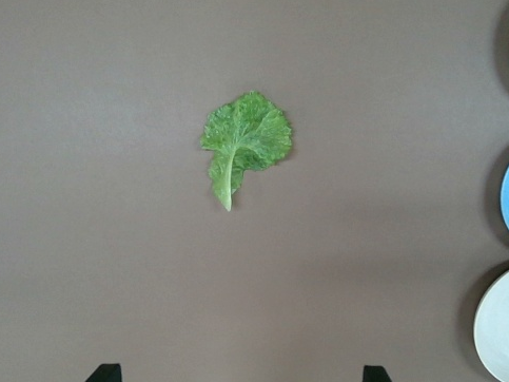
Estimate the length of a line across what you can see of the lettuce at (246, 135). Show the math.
Real size ~ 13.8 cm
Opposite edges: (209, 172), (276, 107)
Size in pixels = sqrt((276 - 209)**2 + (172 - 107)**2) = 93 px
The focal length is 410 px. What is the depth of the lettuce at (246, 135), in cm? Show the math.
Distance from the camera = focal length * real size / size in pixels = 410 * 13.8 / 93 = 60.8 cm
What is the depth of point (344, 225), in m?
0.636
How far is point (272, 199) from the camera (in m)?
0.628
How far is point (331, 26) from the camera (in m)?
0.581
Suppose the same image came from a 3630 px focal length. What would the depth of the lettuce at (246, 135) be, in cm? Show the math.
Distance from the camera = focal length * real size / size in pixels = 3630 * 13.8 / 93 = 538.6 cm
